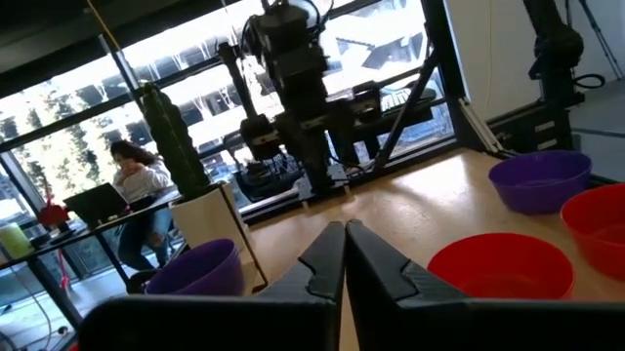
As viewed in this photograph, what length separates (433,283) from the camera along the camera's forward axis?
0.063 meters

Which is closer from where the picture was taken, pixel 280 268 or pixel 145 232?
pixel 280 268

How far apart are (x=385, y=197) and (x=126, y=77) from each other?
10.723 ft

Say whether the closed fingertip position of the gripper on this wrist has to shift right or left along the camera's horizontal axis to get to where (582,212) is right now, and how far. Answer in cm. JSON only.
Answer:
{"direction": "right", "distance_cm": 28.0}

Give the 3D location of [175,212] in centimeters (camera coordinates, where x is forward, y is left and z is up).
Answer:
(62.2, 27.7, -6.6)

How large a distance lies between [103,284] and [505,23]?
4.382 metres

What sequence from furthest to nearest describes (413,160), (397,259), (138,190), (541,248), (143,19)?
1. (143,19)
2. (138,190)
3. (413,160)
4. (541,248)
5. (397,259)

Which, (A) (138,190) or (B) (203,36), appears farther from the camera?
(B) (203,36)

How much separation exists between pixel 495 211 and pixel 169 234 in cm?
257.4

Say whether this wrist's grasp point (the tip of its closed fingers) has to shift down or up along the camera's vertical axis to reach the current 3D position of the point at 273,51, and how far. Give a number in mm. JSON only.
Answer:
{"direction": "up", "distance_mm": 209}

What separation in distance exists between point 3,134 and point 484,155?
13.960 ft

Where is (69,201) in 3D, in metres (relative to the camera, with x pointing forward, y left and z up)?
(2.064, 1.622, -0.151)

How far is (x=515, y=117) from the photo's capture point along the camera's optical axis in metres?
0.749

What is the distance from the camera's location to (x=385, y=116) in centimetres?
114.3

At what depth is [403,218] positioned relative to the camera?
55.0 centimetres

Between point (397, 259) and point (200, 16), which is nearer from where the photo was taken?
point (397, 259)

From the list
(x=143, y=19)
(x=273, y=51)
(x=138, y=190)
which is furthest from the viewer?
(x=143, y=19)

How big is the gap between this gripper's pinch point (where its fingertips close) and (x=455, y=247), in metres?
0.287

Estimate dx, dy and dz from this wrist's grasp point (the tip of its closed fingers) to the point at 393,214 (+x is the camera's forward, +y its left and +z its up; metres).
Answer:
(0.466, -0.131, -0.048)

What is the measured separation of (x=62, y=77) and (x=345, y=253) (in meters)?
3.980

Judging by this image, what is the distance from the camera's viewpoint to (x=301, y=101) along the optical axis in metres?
0.456

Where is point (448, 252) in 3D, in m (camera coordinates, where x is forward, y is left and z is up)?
(0.347, -0.147, -0.081)

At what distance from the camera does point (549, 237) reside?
376 millimetres

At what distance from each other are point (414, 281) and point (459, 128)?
0.771 meters

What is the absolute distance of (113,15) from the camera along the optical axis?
2781 millimetres

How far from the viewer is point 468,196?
542 mm

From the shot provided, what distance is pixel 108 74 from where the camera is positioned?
3060 millimetres
